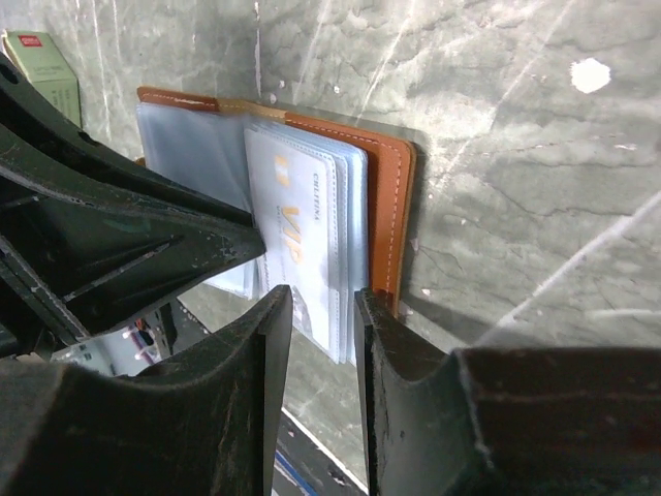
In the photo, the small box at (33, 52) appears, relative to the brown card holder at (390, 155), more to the left.
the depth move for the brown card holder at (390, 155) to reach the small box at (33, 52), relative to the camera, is farther
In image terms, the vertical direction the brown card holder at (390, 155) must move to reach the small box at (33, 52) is up.
